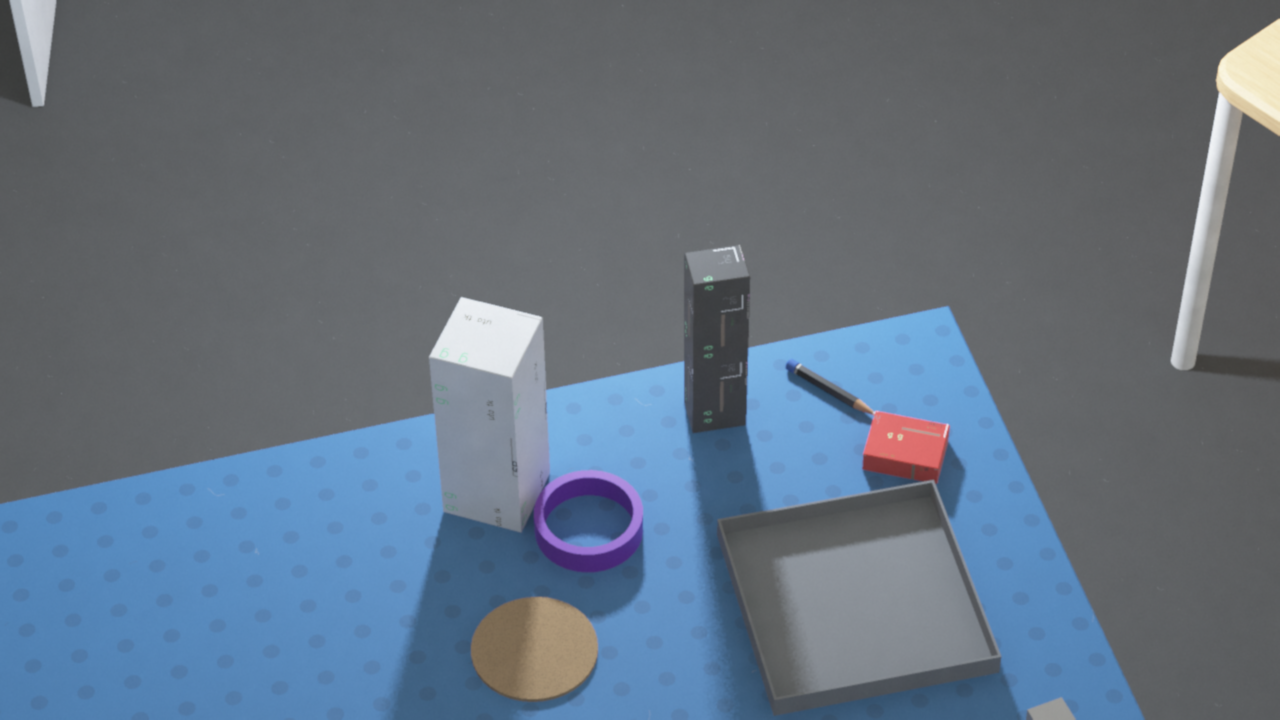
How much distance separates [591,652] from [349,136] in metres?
1.515

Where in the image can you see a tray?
[856,597]

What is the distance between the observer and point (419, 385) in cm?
351.7

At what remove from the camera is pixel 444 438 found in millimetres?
2458

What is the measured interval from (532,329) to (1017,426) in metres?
1.186

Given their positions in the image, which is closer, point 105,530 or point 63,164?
point 105,530

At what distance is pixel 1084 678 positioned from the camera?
94.84 inches

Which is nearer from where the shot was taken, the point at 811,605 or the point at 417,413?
the point at 811,605

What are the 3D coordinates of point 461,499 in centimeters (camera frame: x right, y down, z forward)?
(-15.1, 11.8, 251.1)

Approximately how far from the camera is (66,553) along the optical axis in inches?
98.67

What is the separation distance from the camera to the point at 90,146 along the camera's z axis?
12.466 feet

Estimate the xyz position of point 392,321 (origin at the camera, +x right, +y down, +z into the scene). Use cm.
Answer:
(-29.8, -4.6, 358.8)

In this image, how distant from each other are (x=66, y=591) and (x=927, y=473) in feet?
2.402

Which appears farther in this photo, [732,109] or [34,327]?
[732,109]

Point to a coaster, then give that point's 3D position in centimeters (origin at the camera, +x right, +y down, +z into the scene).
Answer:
(534,649), at (-8.6, 23.6, 242.9)

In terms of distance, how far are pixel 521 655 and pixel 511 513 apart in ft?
0.446

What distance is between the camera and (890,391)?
262.1 centimetres

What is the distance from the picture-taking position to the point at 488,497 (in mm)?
2496

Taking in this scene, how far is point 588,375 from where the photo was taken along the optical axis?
3525mm
